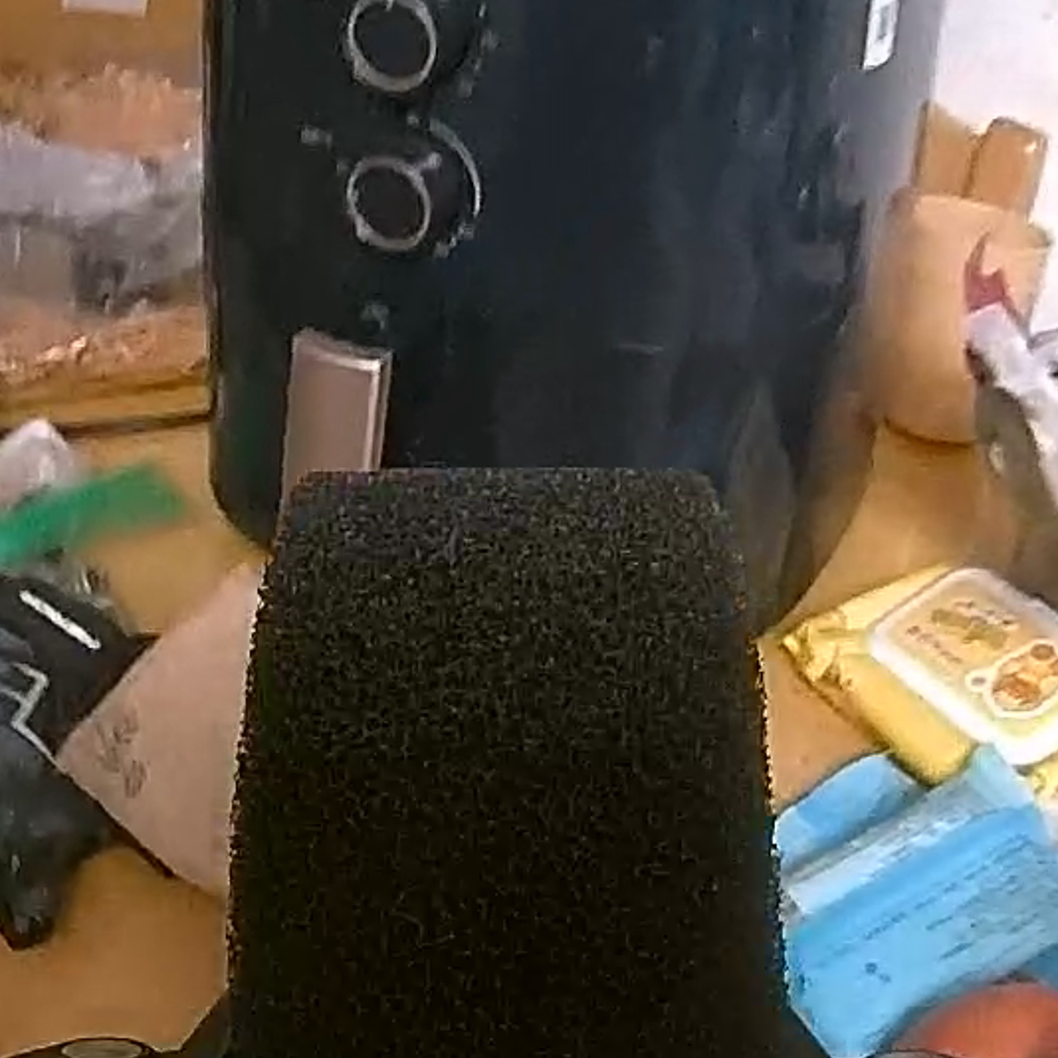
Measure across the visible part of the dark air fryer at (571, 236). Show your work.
Real size ~ 23.2 cm
Edges: (208, 221), (870, 249)
Size in the image = sqrt((870 - 208)**2 + (249 - 221)**2) = 663 px
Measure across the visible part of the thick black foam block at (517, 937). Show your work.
Real size ~ 3.6 cm
Edges: (230, 937), (777, 937)
Size in the image = 777 - 230 = 547 px
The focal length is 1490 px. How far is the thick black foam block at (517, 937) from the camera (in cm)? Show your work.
Distance from the camera = focal length * real size / size in the image = 1490 * 3.6 / 547 = 9.8 cm
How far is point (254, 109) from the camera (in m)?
0.474
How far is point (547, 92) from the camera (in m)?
0.420
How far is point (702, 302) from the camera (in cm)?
45.8
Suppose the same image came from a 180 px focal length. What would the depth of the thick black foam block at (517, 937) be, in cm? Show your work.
Distance from the camera = focal length * real size / size in the image = 180 * 3.6 / 547 = 1.2 cm
